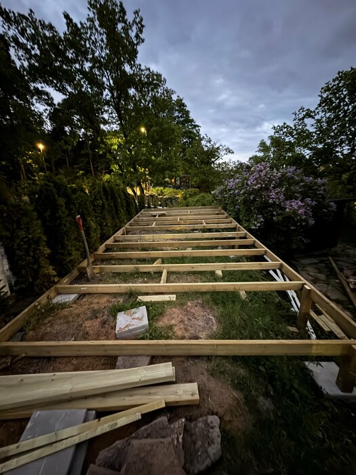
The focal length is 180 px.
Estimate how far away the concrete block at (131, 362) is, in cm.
156.4
